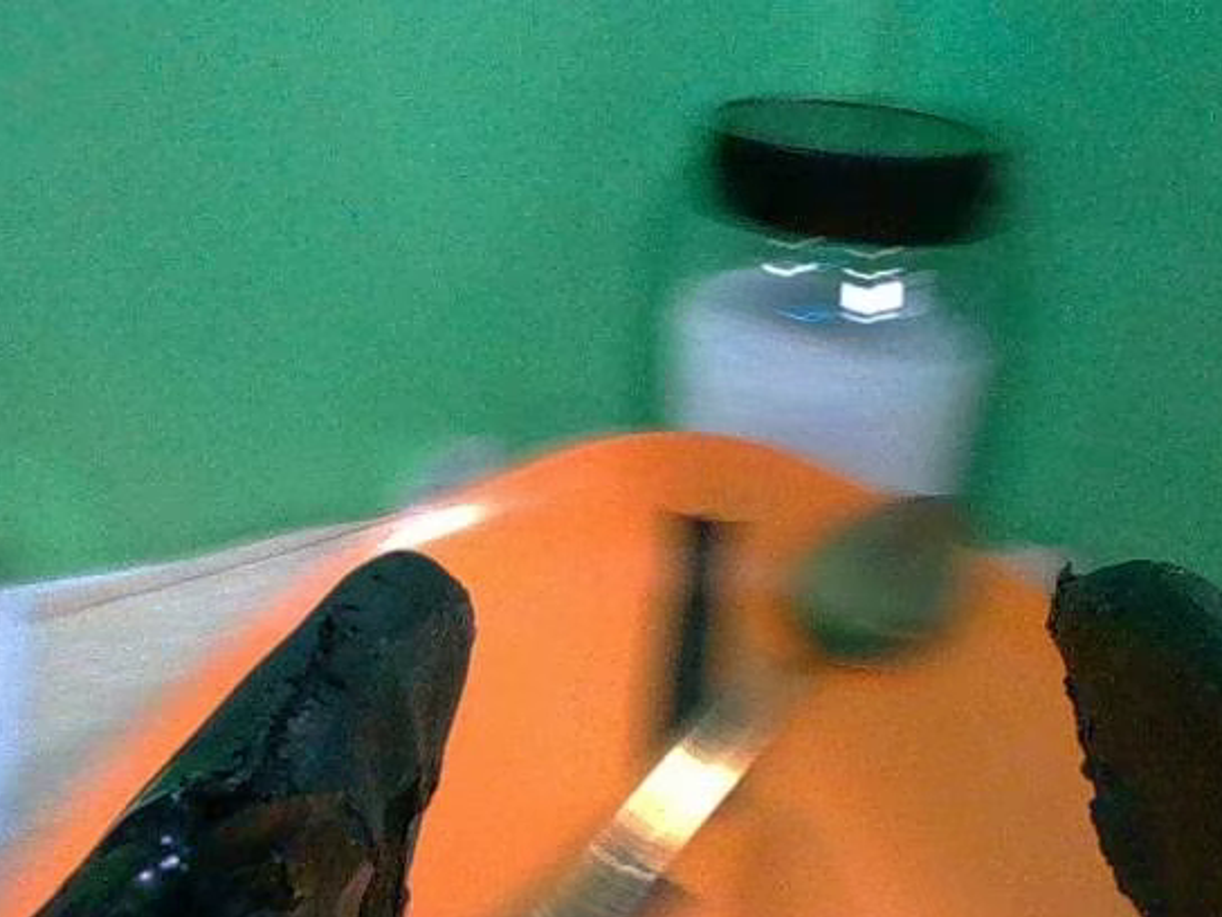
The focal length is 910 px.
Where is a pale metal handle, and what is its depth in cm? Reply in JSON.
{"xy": [621, 852], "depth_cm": 17.0}
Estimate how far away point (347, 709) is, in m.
0.071
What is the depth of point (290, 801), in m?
0.063
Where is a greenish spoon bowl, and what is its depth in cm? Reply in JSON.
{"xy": [881, 572], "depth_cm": 22.0}
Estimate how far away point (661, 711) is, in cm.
19.7
